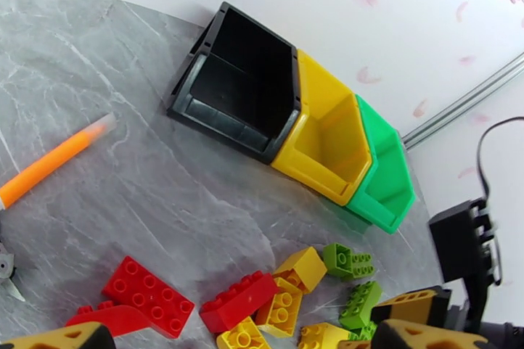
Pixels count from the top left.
**Suppose a half-photo thumbnail must include the part of the green bin near column 395, row 198. Which half, left or right, should it show?**
Right.

**When adding a border on one side to centre the green bin near column 395, row 198, which side gets the border, left or right?**
Right.

